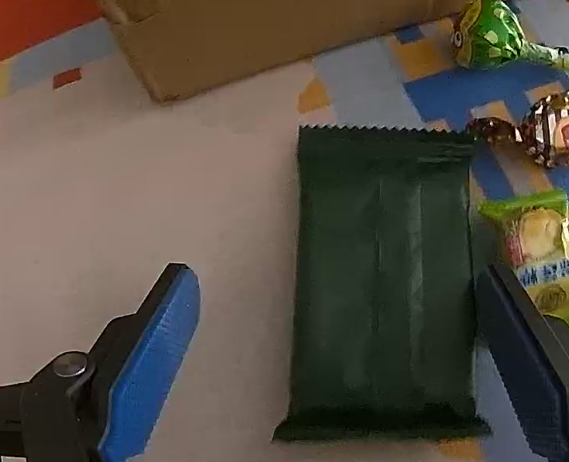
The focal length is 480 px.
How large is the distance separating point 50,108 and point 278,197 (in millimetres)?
101

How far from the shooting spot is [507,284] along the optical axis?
10.0 centimetres

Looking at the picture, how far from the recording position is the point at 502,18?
12.9 cm

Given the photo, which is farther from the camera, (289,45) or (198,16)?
(289,45)

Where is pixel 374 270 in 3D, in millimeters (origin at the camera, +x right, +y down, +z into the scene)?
(23, 11, 123)

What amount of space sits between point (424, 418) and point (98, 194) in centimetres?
12.0

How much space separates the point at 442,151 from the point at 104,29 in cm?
14.5

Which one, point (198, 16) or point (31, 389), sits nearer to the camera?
point (31, 389)

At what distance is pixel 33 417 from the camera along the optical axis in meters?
0.069

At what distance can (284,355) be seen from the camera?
0.129m

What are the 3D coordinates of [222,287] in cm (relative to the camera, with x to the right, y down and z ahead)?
(-1.8, 1.7, 13.7)

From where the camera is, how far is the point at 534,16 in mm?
155

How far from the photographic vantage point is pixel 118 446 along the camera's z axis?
72 mm

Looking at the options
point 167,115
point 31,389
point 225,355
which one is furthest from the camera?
point 167,115

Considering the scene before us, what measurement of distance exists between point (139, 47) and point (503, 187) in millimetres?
117

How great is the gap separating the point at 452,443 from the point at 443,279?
0.046 meters

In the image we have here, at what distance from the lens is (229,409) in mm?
125

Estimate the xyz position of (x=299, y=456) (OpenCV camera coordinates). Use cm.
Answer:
(0.3, 6.1, 11.9)

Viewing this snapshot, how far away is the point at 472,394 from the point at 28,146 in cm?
17.0

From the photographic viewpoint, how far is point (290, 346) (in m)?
0.129

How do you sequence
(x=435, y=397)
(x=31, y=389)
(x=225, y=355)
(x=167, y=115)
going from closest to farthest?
(x=31, y=389) < (x=435, y=397) < (x=225, y=355) < (x=167, y=115)

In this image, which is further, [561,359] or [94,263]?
[94,263]

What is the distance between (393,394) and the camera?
0.111 meters
